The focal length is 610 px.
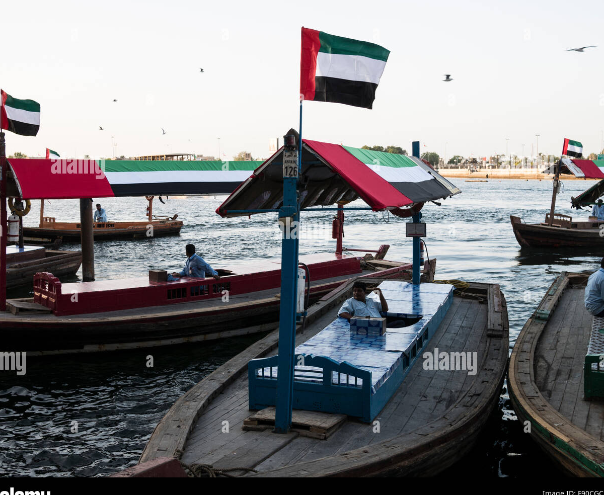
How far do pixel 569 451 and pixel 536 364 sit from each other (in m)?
3.35

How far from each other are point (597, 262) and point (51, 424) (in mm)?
28714

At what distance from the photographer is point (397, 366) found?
28.1ft

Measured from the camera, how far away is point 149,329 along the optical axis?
47.2 feet

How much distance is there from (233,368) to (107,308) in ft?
21.0

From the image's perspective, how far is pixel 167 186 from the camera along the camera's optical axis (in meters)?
23.6

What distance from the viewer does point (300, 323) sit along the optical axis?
1190 cm

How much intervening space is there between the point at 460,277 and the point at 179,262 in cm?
1451

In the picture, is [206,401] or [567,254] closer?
[206,401]

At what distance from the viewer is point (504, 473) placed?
9.37 meters

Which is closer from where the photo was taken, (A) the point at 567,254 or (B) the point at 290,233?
(B) the point at 290,233

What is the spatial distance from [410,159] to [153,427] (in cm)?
711

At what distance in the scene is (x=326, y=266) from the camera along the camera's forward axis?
1889 cm

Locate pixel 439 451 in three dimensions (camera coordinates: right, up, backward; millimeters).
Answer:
(1560, -2322, -6912)

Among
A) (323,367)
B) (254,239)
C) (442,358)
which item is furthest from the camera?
(254,239)

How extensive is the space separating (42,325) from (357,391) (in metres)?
8.77

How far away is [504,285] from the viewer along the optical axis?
2596 centimetres

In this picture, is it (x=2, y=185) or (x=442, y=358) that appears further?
(x=2, y=185)

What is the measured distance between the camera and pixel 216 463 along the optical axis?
618cm

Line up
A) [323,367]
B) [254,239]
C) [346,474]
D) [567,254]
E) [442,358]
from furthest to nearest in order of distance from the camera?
[254,239], [567,254], [442,358], [323,367], [346,474]

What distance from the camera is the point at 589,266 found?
3053 cm

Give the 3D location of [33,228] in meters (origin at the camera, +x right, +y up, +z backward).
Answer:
(-16.02, 1.12, -36.38)

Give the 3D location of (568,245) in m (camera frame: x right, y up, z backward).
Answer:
(14.82, 0.12, -33.98)
